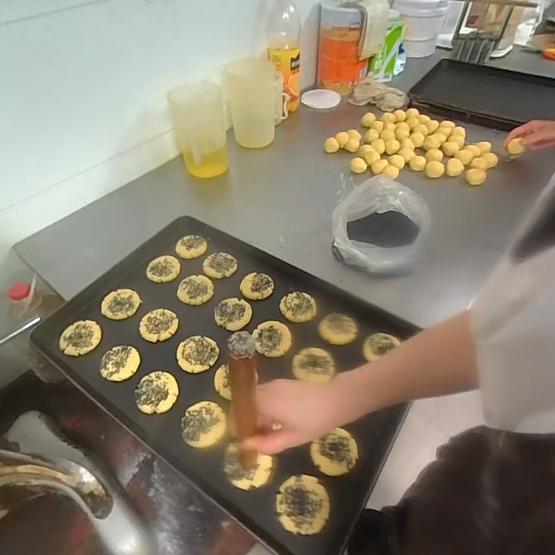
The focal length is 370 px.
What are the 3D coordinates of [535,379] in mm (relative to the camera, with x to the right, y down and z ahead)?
(191, 75, 272)

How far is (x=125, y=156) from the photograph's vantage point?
976 millimetres

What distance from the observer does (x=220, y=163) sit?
0.957 m

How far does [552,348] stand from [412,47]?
1.431 meters

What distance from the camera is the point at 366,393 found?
15.33 inches

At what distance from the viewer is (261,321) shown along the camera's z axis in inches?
26.22

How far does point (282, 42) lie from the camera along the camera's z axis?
44.21 inches

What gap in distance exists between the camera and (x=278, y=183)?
1136 mm

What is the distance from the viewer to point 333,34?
3.878 ft

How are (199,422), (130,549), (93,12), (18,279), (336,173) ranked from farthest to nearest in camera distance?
1. (336,173)
2. (18,279)
3. (93,12)
4. (130,549)
5. (199,422)

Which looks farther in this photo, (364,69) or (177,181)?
(364,69)

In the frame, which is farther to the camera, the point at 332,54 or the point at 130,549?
the point at 332,54

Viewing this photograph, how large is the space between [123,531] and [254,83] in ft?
3.365

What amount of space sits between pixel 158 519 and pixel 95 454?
0.690 feet

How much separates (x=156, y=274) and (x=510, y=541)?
67.4 cm

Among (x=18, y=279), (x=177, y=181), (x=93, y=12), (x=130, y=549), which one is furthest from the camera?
(x=177, y=181)

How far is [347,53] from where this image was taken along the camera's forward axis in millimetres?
1216

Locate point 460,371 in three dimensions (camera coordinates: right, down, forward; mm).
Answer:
(191, 98, 384)

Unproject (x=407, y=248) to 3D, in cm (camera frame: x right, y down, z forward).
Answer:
(24.7, -5.5, 69.8)

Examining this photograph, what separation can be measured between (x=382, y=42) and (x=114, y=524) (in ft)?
5.012

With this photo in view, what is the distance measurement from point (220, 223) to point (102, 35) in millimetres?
516

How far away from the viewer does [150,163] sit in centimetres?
102.7

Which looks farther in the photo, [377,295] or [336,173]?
[336,173]
